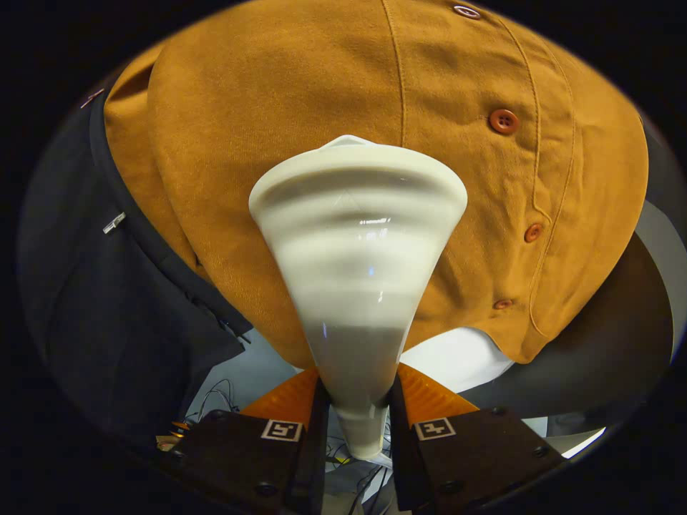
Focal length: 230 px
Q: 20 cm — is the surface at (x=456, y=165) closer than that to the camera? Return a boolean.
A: True
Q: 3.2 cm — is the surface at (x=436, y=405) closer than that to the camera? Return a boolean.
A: False
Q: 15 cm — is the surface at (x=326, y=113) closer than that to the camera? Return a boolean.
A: True
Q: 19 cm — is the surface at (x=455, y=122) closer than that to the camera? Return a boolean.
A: True
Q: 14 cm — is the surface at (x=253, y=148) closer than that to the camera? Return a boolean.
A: True
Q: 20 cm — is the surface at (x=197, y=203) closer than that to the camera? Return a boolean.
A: True
